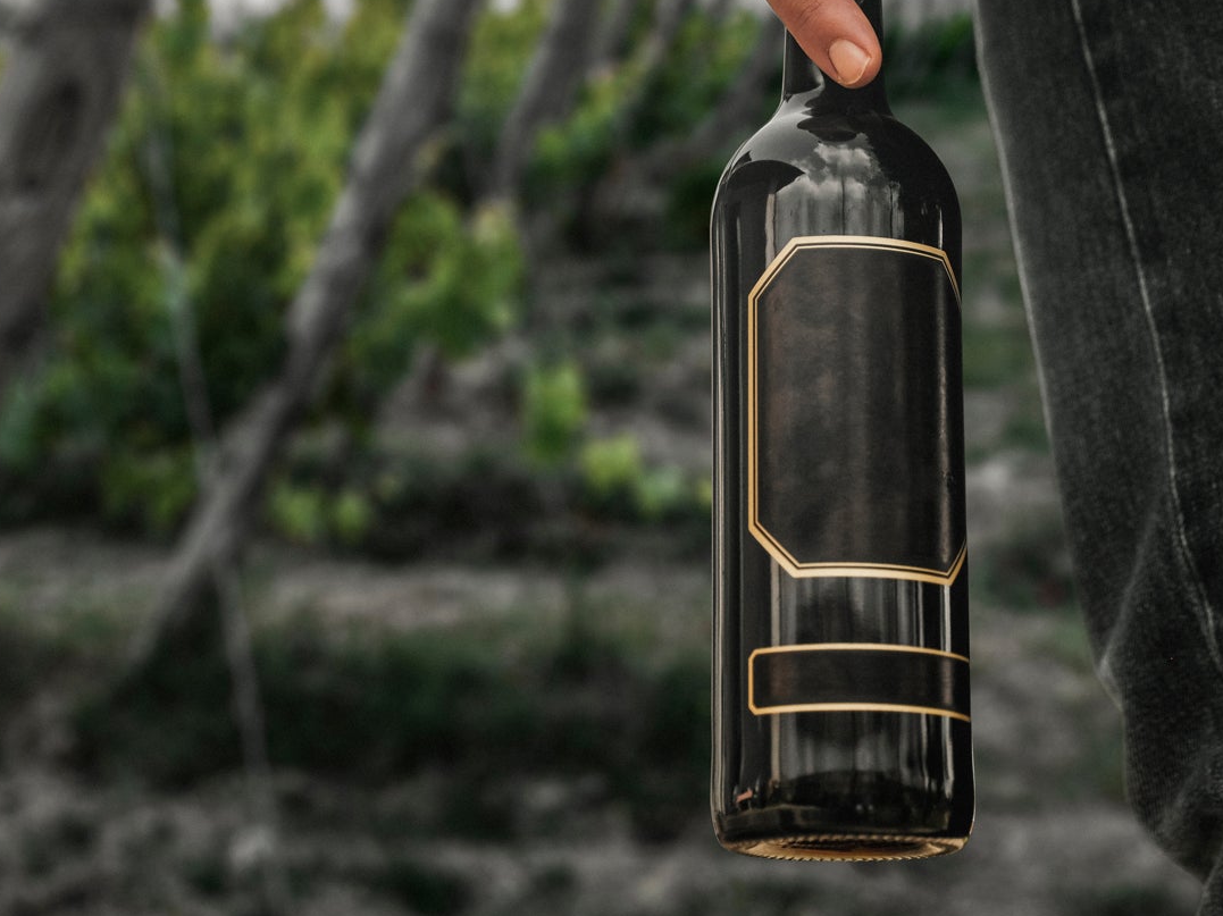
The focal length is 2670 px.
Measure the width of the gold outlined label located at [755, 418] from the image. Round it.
7 cm
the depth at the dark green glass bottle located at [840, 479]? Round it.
77 cm
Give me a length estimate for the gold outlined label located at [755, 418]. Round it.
10 cm
